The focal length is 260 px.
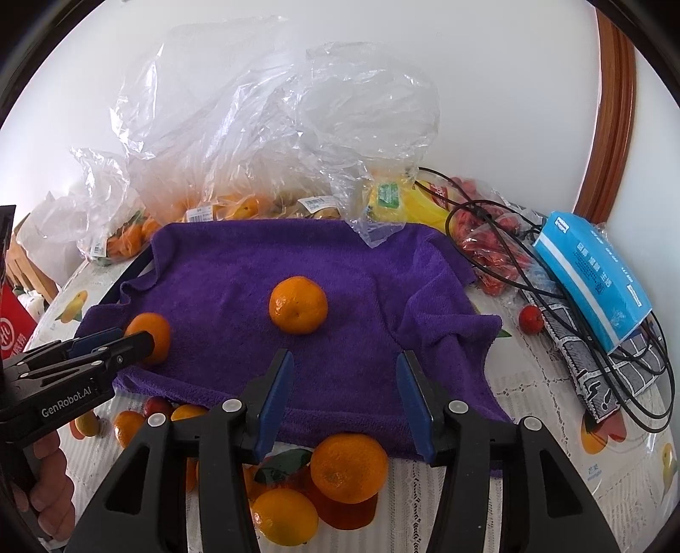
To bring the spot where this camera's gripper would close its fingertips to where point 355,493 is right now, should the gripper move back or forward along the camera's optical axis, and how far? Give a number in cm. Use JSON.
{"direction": "back", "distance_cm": 3.1}

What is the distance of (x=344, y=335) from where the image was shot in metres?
0.200

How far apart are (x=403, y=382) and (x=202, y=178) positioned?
29.4 cm

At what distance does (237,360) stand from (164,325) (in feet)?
0.220

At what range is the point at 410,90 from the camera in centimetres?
13.2

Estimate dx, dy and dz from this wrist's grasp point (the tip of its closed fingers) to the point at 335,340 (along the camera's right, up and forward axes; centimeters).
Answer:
(-0.8, -0.1, 6.8)

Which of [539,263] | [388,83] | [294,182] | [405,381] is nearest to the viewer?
[405,381]

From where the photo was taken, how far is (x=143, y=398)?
15.2cm

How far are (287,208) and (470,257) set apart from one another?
20.9cm

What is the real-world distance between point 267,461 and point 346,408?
2.47 inches

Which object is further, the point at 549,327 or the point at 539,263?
the point at 539,263

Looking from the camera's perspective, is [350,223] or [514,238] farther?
[514,238]

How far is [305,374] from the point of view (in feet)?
0.580

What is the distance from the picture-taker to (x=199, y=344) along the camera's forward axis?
0.632 ft

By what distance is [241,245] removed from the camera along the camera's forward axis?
288mm

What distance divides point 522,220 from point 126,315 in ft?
1.574

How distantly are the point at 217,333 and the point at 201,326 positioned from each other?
21 millimetres

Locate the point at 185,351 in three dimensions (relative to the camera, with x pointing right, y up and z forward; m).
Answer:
(-0.134, -0.051, 0.187)

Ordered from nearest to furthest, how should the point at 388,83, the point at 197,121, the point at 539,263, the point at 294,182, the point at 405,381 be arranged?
1. the point at 405,381
2. the point at 388,83
3. the point at 197,121
4. the point at 539,263
5. the point at 294,182

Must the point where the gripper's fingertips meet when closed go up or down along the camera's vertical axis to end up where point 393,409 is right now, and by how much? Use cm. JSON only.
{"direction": "down", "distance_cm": 4.0}

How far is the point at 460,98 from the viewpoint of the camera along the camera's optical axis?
26.8 centimetres

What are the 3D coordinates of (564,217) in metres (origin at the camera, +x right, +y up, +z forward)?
(0.236, 0.079, 0.199)

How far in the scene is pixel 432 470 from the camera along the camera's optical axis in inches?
4.94

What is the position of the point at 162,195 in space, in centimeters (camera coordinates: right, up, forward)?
(-22.2, 11.5, 24.7)

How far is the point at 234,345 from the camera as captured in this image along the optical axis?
193 millimetres

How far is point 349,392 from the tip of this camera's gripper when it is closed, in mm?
49

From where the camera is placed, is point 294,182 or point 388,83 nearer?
point 388,83
